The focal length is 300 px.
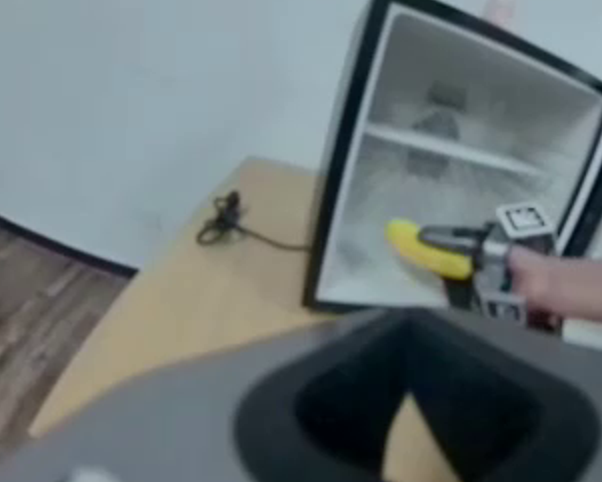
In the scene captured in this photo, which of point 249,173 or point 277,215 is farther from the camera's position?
point 249,173

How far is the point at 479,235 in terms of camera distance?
35.1cm

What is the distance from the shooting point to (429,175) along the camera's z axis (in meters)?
0.559

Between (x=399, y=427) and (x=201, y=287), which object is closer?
(x=399, y=427)

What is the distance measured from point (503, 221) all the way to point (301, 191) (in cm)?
62.5

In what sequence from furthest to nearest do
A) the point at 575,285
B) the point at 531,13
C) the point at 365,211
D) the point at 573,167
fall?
the point at 531,13 > the point at 365,211 > the point at 573,167 > the point at 575,285

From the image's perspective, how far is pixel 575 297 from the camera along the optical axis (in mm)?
254

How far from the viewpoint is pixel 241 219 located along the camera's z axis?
2.332 ft

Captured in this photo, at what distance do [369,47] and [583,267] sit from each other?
14.24 inches

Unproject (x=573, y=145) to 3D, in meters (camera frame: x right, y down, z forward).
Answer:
(0.426, -0.134, 0.331)

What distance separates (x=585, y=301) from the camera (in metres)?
0.244

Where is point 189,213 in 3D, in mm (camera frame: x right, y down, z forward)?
(-446, -98, 1241)

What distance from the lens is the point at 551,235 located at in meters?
0.296

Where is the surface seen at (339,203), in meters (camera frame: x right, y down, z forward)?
(0.047, -0.047, 0.381)

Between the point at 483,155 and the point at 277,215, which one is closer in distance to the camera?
the point at 483,155

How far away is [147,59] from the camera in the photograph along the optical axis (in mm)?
957

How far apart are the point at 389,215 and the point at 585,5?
131.2 centimetres

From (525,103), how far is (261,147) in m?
0.860

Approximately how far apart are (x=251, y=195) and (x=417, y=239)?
0.518m

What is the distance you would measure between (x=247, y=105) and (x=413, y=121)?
0.682 m

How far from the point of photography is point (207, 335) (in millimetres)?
441

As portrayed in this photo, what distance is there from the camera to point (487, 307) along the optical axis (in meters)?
0.310

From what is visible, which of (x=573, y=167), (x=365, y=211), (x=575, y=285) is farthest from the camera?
(x=365, y=211)
